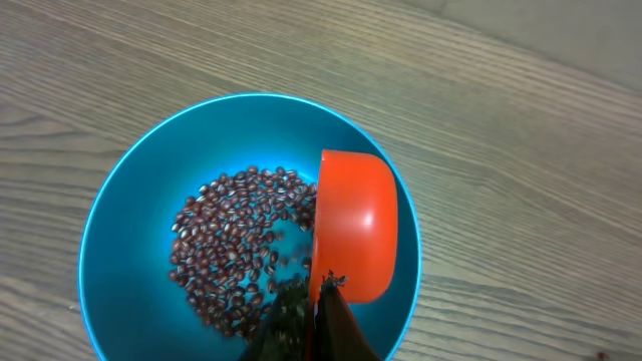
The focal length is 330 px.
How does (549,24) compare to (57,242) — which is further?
(549,24)

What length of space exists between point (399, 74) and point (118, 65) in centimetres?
26.0

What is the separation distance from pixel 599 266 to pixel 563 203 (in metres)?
0.062

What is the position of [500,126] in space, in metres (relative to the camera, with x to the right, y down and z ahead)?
(0.179, -0.051, 0.318)

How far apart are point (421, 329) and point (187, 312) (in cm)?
17.8

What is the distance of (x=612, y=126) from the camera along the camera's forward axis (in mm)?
335

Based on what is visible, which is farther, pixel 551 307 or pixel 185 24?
pixel 185 24

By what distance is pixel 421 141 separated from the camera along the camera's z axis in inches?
11.92

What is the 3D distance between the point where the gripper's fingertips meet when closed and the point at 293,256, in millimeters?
130

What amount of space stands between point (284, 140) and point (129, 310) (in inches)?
5.03

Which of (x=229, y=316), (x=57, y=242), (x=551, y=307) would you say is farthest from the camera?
(x=551, y=307)

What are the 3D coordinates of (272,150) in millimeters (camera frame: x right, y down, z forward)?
(-31, -19, 220)

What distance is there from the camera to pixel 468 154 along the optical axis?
0.305 meters

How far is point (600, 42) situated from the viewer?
36.2 cm

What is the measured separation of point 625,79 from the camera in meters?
0.348

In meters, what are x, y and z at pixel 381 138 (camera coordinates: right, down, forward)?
(0.058, -0.037, 0.299)

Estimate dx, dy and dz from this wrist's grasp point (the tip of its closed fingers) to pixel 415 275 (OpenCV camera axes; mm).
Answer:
(50, 14, 71)

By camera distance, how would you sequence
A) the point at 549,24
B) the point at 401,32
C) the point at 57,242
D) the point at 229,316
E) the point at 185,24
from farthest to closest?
the point at 549,24 → the point at 401,32 → the point at 185,24 → the point at 57,242 → the point at 229,316

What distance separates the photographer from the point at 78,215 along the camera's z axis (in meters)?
0.250

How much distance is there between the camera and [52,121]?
0.875 ft

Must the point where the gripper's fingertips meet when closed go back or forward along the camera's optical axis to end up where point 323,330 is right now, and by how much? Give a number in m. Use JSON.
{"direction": "back", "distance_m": 0.025}

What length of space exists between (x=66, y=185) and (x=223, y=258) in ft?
0.497

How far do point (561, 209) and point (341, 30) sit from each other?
0.271 m

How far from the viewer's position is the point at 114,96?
27.9 centimetres

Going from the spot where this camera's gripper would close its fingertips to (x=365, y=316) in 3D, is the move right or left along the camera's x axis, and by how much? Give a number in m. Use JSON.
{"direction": "right", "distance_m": 0.027}

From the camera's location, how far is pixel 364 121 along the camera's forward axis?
301 millimetres

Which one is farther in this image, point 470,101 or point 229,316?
point 470,101
